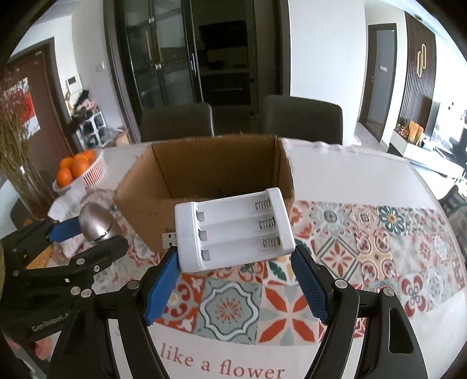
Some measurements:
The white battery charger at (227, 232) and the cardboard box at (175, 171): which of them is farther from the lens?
cardboard box
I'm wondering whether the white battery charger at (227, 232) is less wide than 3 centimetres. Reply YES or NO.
NO
